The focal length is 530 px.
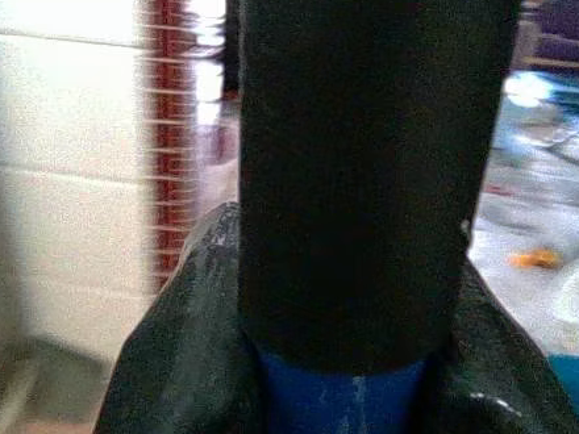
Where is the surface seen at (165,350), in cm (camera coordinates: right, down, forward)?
(-1.4, 1.5, 5.9)

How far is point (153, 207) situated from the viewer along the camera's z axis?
941 mm

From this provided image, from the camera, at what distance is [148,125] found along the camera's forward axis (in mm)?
872

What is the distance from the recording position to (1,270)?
3.136ft

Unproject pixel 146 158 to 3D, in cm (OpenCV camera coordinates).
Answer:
(-24.4, -10.1, 90.1)

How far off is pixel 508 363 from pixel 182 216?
0.903 m

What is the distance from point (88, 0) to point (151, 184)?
1.029 feet

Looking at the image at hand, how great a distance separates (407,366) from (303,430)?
1.4cm

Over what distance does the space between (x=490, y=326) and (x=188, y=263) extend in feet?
0.128

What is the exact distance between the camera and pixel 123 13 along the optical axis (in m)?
0.796

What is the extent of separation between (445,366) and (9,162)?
3.422 ft

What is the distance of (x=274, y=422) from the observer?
6.4cm

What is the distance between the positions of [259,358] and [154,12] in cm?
81.6

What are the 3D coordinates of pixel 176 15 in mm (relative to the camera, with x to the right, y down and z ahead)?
(-169, -305, 781)

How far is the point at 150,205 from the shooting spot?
0.942 m

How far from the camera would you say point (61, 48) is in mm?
839

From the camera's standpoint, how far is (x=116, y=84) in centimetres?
85.1

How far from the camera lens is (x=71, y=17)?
0.813 metres
